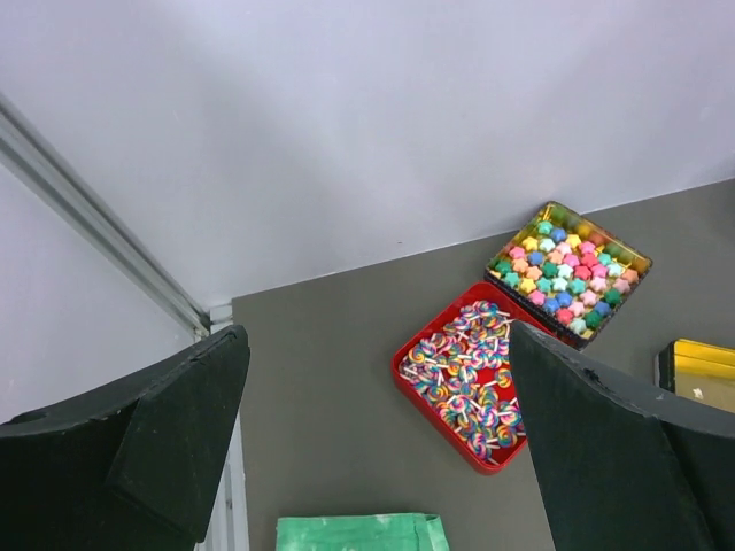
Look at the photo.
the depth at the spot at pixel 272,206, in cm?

56.6 centimetres.

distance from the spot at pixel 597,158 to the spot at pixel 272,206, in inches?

17.9 inches.

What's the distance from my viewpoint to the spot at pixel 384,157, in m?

0.541 metres.

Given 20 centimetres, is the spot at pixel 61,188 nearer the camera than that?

No.

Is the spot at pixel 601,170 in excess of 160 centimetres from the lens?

No.

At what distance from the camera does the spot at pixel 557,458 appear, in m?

0.108 metres.

